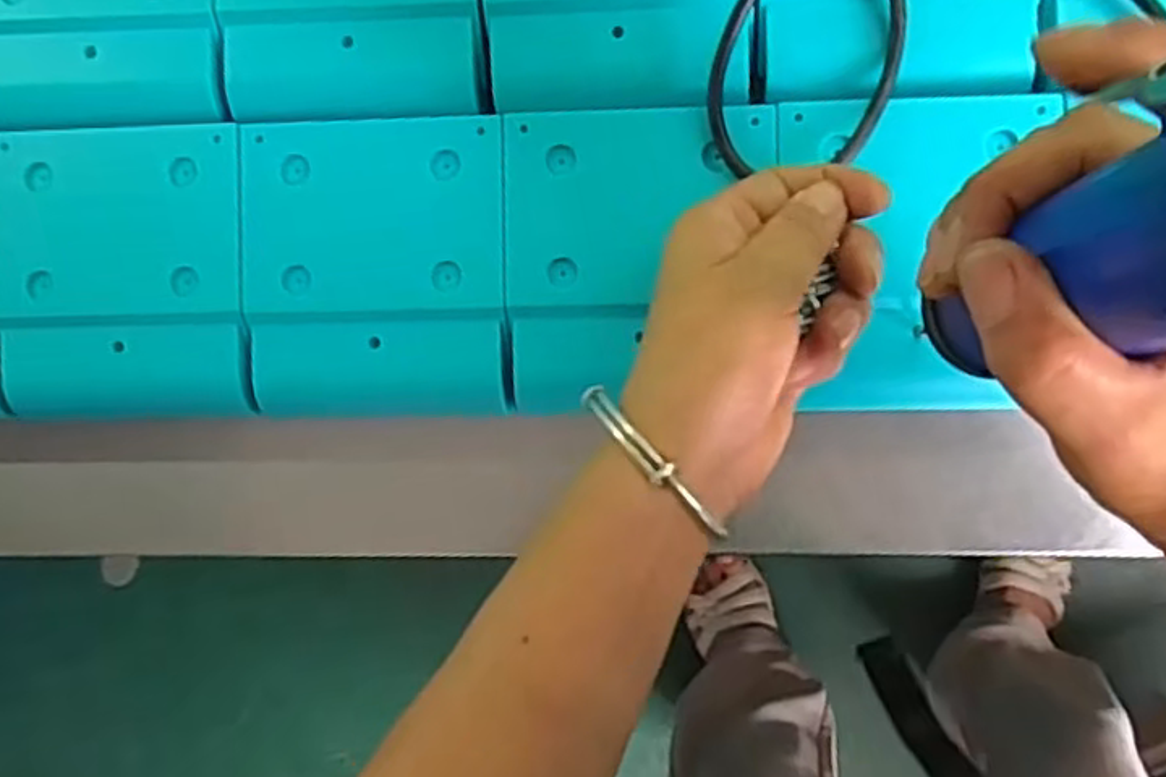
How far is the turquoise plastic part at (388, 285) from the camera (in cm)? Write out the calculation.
Opposite edges: (375, 119), (375, 415)
Physical size ~ 11.4 cm
Size in pixels = 415 - 119 = 296 px
Focal length ~ 990 px
Depth = focal length * physical size / size in pixels = 990 * 11.4 / 296 = 38.1 cm
